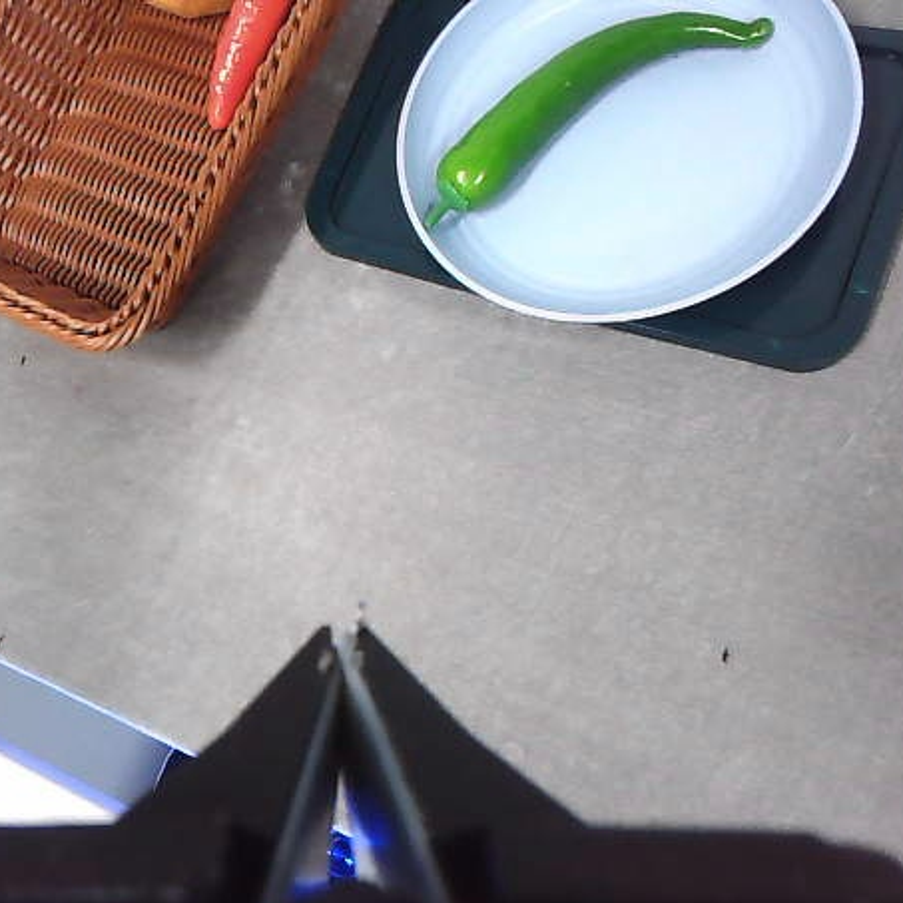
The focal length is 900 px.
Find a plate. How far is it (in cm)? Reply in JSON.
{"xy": [714, 154], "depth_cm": 40.6}
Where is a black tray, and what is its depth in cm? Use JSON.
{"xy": [802, 309], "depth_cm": 38.2}
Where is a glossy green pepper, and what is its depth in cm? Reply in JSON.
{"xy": [475, 170], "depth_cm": 41.1}
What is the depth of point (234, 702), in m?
0.420
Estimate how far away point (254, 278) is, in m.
0.476
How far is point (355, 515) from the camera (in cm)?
42.5
